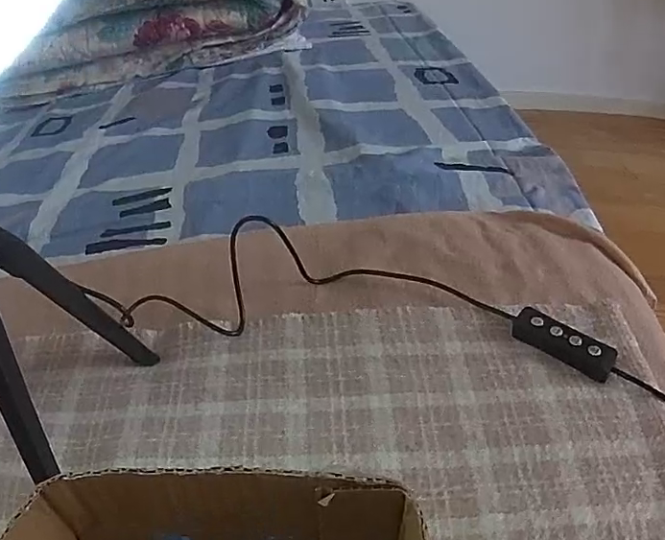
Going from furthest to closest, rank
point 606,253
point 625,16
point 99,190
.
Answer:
point 625,16
point 99,190
point 606,253

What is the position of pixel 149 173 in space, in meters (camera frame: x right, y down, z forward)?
(-0.207, -0.118, 0.659)

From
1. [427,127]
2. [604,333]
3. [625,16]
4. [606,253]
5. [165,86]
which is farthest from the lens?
[625,16]

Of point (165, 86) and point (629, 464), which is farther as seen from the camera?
point (165, 86)

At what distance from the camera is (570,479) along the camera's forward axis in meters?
0.280

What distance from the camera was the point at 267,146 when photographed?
0.677m

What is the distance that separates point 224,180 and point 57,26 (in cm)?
58.3

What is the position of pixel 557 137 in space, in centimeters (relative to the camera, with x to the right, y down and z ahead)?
(58.4, -35.8, 142.8)

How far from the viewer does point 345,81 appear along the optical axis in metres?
0.859

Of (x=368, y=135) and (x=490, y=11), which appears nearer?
(x=368, y=135)

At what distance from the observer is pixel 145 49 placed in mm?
964

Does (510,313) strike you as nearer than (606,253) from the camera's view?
Yes

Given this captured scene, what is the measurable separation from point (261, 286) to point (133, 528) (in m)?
0.218

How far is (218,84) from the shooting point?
35.00 inches

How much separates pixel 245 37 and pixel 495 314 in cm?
77.5

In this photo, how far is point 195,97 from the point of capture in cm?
85.8

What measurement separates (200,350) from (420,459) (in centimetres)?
16.4

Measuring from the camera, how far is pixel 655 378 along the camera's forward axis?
1.101 ft

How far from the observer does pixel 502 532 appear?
0.258 metres

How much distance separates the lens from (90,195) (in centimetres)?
62.9

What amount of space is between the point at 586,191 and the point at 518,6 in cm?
56.7

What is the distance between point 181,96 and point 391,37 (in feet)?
1.427

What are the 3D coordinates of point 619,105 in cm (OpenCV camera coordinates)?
(86.1, -52.0, 156.7)
